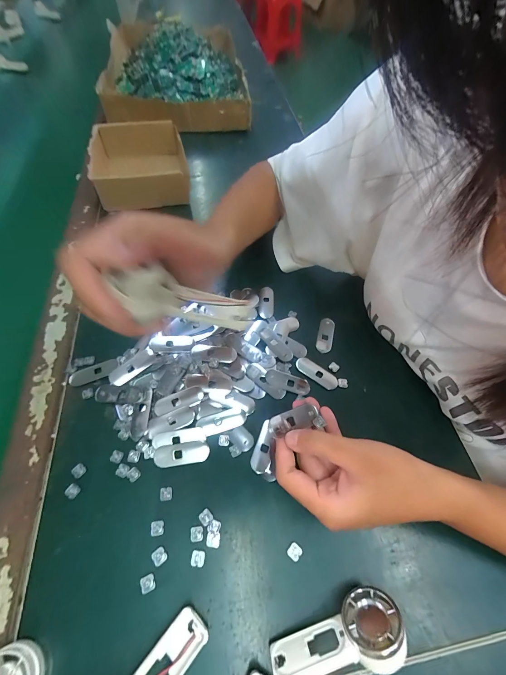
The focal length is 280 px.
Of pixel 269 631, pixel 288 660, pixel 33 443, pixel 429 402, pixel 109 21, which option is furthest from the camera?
pixel 109 21

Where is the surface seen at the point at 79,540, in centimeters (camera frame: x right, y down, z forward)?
(-14.1, 16.5, 22.8)

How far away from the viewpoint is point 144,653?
19.3cm

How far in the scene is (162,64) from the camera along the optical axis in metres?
0.548

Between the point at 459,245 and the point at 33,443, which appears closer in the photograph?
the point at 459,245

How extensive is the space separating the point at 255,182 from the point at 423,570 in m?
0.416

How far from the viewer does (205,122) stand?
1.847ft

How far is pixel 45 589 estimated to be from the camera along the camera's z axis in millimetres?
213

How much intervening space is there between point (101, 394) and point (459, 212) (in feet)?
1.146

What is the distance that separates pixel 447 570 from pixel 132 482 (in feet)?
0.911

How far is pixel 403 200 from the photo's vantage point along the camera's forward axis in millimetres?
240

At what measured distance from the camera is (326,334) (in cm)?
34.8

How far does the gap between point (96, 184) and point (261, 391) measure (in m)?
0.376

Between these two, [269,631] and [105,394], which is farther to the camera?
[105,394]

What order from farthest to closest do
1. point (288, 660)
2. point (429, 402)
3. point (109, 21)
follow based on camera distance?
1. point (109, 21)
2. point (429, 402)
3. point (288, 660)

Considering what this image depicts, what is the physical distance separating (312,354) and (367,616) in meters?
0.225

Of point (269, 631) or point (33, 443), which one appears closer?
point (269, 631)

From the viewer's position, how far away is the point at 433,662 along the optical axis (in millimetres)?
204

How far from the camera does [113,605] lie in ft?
0.686

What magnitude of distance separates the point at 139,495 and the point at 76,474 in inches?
2.39

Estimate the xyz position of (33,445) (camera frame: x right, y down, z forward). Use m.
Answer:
(-0.204, 0.101, 0.262)

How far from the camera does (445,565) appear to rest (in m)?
0.235

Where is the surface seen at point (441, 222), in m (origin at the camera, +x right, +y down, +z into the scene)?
(0.143, -0.087, 0.213)
